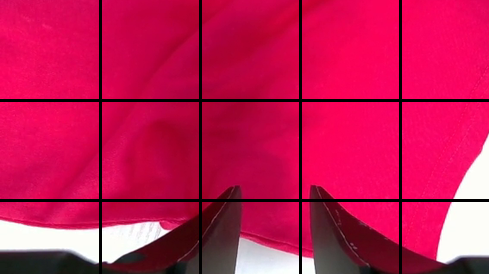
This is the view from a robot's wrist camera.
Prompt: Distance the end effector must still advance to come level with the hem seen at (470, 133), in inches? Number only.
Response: 2.3

